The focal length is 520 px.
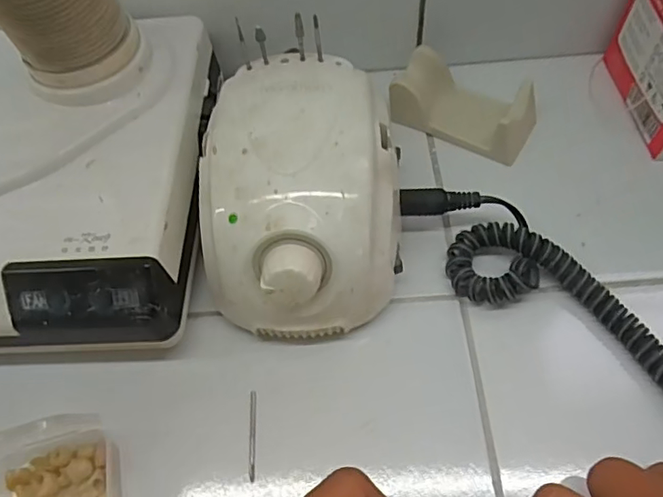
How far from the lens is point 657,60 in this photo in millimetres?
317

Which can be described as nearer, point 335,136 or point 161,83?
point 335,136

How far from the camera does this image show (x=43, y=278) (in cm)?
24.7

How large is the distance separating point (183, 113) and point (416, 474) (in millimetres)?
228

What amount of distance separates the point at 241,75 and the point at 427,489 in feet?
0.771

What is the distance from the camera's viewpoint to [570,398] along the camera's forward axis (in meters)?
0.284

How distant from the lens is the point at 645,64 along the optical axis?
32.9 centimetres

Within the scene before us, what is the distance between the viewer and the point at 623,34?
354 millimetres

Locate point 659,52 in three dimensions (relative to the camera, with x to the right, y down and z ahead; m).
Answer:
(0.197, -0.118, 0.315)

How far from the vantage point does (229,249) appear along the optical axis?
0.255m

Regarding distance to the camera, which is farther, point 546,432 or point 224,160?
point 546,432

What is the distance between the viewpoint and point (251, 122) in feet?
0.871

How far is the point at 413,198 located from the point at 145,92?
0.163 metres

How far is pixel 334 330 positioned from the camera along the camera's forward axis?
0.280 metres

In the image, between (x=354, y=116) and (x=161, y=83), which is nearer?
(x=354, y=116)

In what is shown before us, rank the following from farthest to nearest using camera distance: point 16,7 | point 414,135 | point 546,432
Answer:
point 414,135, point 546,432, point 16,7

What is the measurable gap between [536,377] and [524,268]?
64 millimetres

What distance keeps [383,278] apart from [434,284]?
0.148ft

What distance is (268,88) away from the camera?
277 mm

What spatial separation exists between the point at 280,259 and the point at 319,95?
0.093 m

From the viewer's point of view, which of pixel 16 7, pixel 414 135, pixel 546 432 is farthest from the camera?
pixel 414 135

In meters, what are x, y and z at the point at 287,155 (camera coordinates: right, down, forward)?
(-0.022, -0.045, 0.254)

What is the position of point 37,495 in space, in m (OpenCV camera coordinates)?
(-0.139, 0.117, 0.248)
